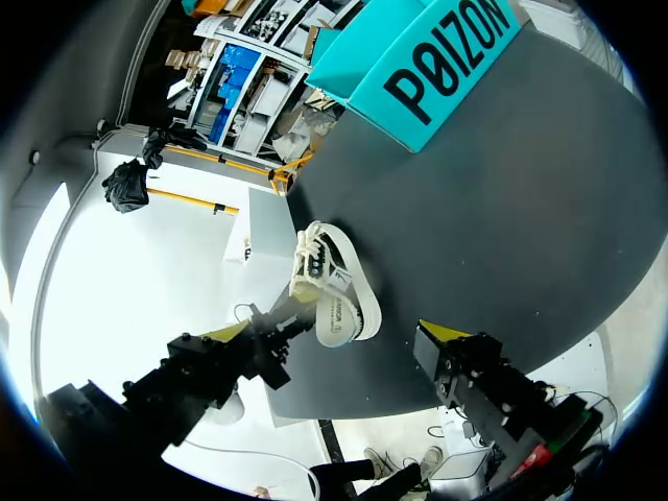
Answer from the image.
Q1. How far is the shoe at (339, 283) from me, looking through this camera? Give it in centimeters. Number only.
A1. 33.7

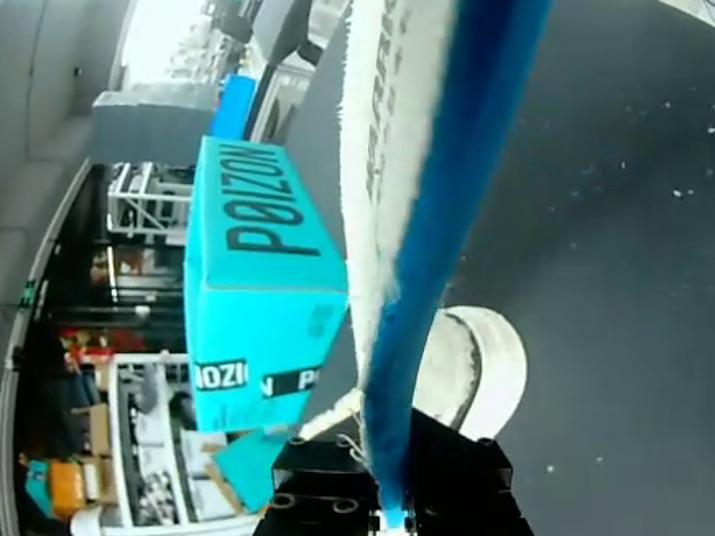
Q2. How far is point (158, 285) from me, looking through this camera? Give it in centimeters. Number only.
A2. 318.2

